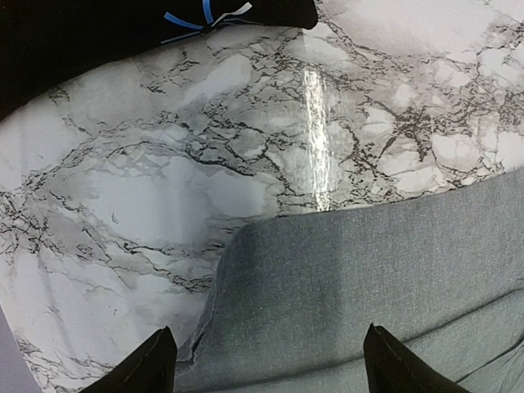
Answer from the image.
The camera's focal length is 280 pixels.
finger-to-grey garment at column 304, row 282 gap	6.4 centimeters
the black cloth at column 55, row 40 fingertip range	19.3 centimeters
